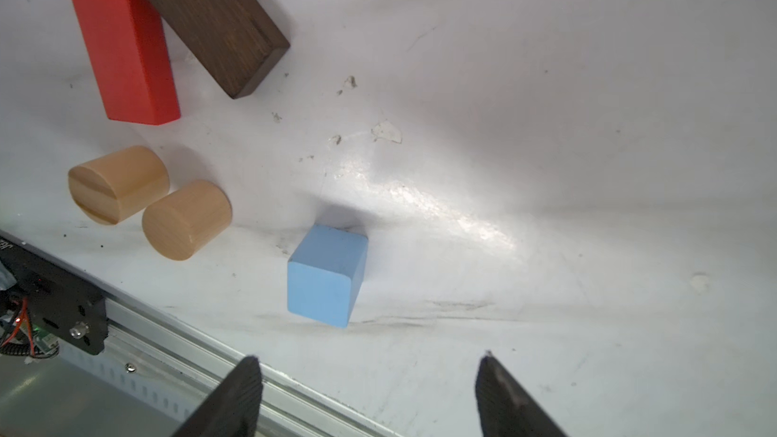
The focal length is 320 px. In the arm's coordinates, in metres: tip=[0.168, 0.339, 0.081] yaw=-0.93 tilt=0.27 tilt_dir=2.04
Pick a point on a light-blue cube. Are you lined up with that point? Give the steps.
Light-blue cube: at (327, 276)
Going straight down, the gripper lands at: (401, 245)
Gap right in the image ≈ -0.028 m
Gap up in the image ≈ 0.000 m
Image right, in the arm's axes = (cos(yaw), sin(yaw)) = (cos(-0.93), sin(-0.93)) = (0.598, -0.802)
Image up, in the arm's axes = (-sin(yaw), cos(yaw)) = (0.802, 0.598)
Move = gap right * image right + gap up * image up = -0.028 * (0.598, -0.802) + 0.000 * (0.802, 0.598) = (-0.017, 0.022) m
Target = tip + move = (0.168, 0.339) + (-0.017, 0.022) = (0.151, 0.361) m
Distance to move = sqrt((-0.017)^2 + 0.022^2) = 0.028 m
Lined up (within 0.02 m)? 0.028 >= 0.02, so no
